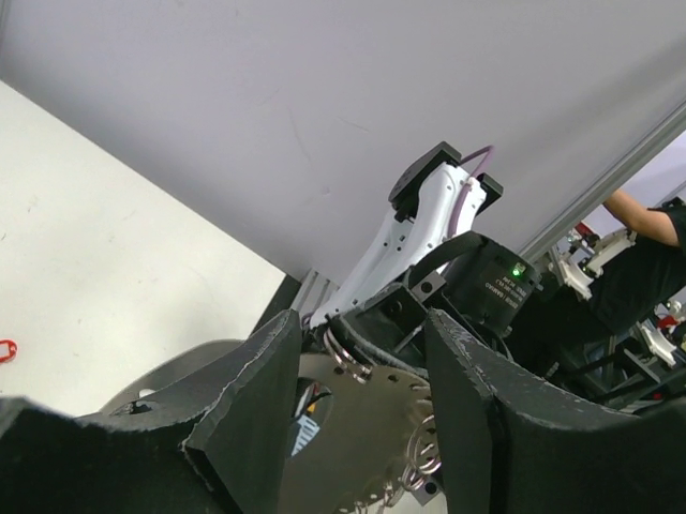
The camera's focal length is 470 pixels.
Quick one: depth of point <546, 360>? Depth: 204.9 centimeters.
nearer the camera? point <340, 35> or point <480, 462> That's point <480, 462>.
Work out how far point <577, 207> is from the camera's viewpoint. Estimated at 78.2 centimeters.
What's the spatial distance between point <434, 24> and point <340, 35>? Looks like 14.9 centimeters.
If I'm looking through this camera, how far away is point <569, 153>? 75.1 centimeters or so.
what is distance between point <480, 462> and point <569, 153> My estimate is 78.8 centimeters.
